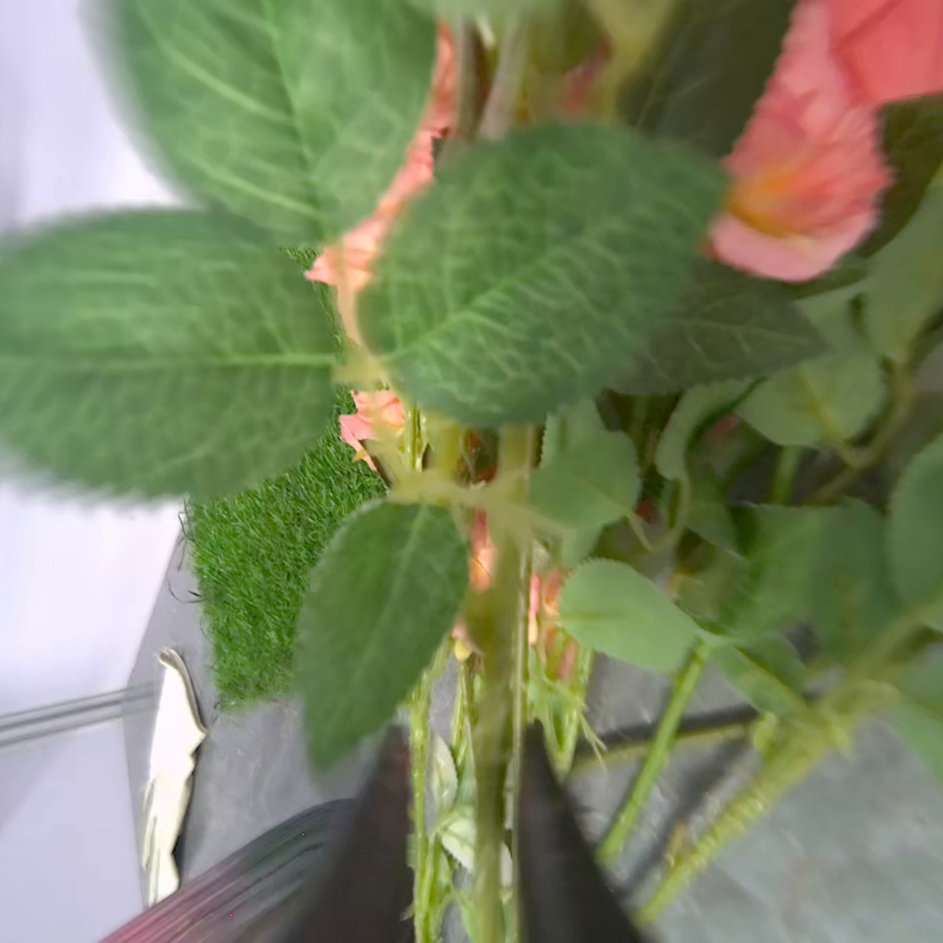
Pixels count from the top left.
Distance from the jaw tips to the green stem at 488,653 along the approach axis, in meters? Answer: Looks like 0.013 m.
